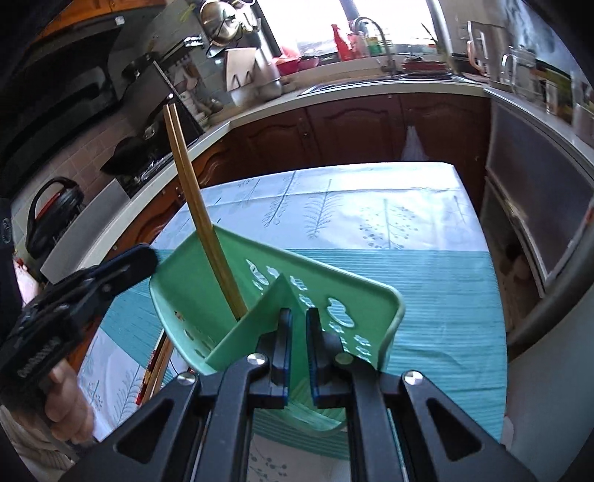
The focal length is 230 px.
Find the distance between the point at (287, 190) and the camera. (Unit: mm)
about 418 mm

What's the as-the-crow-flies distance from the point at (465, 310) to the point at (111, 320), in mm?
about 586 mm

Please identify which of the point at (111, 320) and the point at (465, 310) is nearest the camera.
the point at (465, 310)

